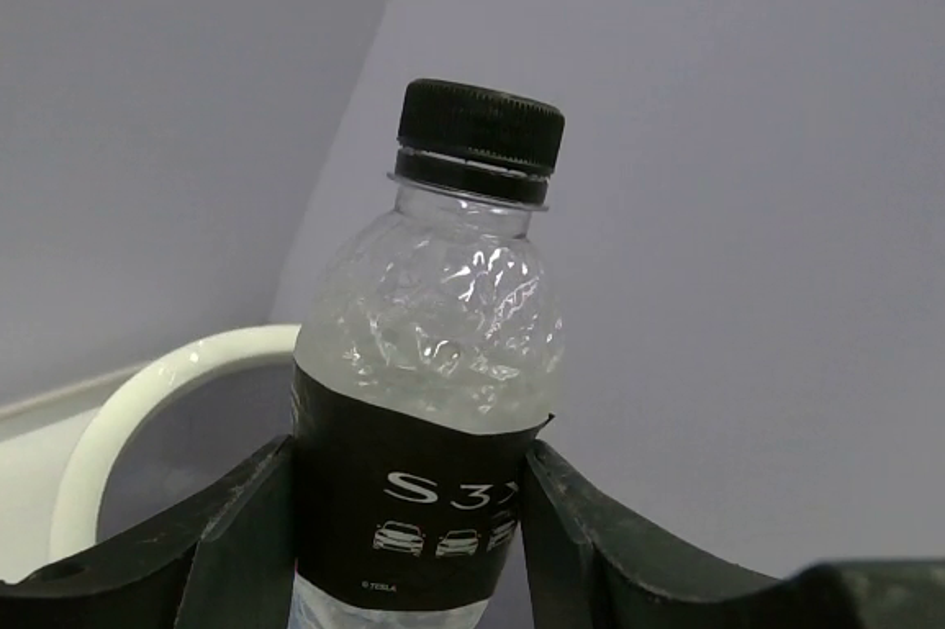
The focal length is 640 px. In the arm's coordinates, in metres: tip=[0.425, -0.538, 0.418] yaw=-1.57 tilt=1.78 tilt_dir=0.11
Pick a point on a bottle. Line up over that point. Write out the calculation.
Bottle: pixel (429, 349)
Spot straight below the gripper: (415, 452)
Error right in the image ≈ -0.015 m (measured parallel to the ground, though from here the point appears right of the landing spot)
Error up in the image ≈ -0.017 m (measured parallel to the ground, though from here the point appears above the landing spot)
Image right, in the arm's axes = (cos(yaw), sin(yaw)) = (cos(-1.57), sin(-1.57)) = (0.001, -1.000)
Image up, in the arm's axes = (-sin(yaw), cos(yaw)) = (1.000, 0.001)
Move = error right * image right + error up * image up = -0.015 * (0.001, -1.000) + (-0.017) * (1.000, 0.001) = (-0.017, 0.015) m
Goal = tip + move = (0.425, -0.538) + (-0.017, 0.015) = (0.408, -0.523) m
Length of the move = sqrt((-0.017)^2 + 0.015^2) = 0.023 m
Lined up before the move (within 0.02 m)? 0.023 >= 0.02, so no
